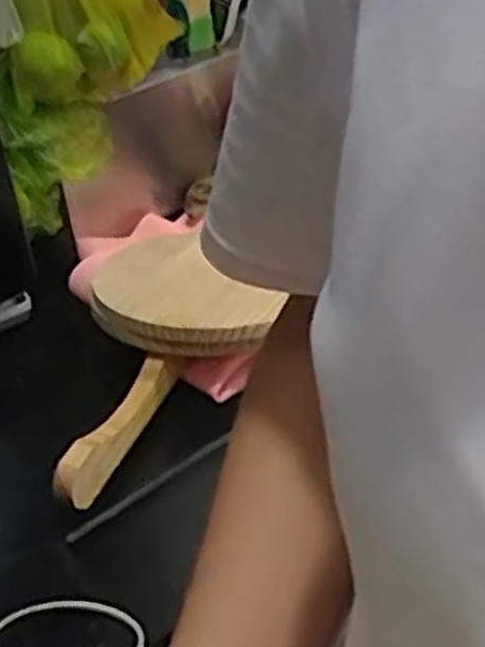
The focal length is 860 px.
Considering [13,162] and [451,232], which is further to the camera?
[13,162]

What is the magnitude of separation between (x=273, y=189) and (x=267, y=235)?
2.0 cm

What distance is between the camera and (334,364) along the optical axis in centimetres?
21.5

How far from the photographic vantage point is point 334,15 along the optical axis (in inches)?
9.60

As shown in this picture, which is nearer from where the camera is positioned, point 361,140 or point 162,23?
point 361,140

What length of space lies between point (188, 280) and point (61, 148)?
14.9 centimetres

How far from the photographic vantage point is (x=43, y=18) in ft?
1.995

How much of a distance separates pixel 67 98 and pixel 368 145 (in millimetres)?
494

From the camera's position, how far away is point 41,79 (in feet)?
2.077

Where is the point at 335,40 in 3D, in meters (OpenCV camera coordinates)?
(0.028, -0.084, 0.249)

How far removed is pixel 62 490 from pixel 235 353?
15.7cm

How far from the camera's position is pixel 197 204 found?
0.831m

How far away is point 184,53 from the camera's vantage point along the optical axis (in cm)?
78.5

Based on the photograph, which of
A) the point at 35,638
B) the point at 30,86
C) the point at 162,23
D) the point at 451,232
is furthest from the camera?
the point at 162,23

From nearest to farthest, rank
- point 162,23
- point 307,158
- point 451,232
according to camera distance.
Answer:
point 451,232 < point 307,158 < point 162,23

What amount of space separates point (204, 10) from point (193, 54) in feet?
0.150

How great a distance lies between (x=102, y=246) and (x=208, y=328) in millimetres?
200

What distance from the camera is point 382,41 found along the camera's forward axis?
0.675 feet

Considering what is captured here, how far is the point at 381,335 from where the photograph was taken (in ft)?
0.636

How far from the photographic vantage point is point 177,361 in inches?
25.51

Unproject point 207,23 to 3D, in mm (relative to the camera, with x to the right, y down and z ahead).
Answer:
(-33, -280, 779)

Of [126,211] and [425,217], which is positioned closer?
[425,217]

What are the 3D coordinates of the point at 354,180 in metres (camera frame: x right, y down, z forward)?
(0.028, -0.036, 0.212)
